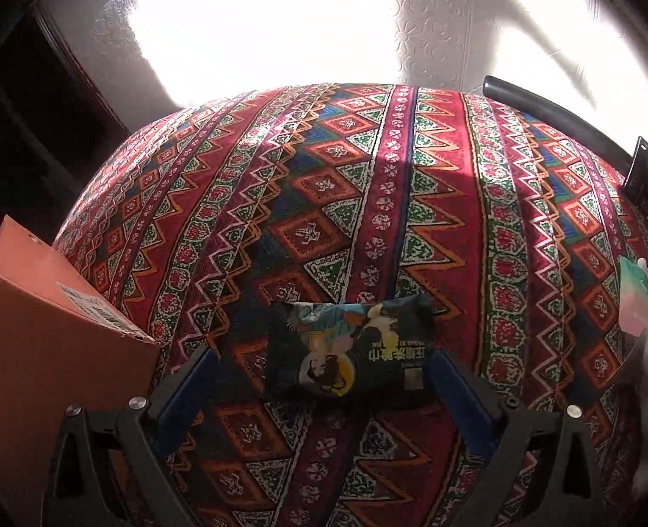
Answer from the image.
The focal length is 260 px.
[request] Can you tell me which is farther away, the spot at (364,148) or the dark printed packet? It may not be in the frame, in which case answer missing.
[reply] spot at (364,148)
[request] What is the depth value of the red patterned cloth seen at (411,181), in centimeters? Digits only. It may not be in the frame, in which case answer missing.
[reply] 14.5
[request] Find the distance between the spot at (314,381) and the camera. Use centimeters. Digits only.
[reply] 10.2
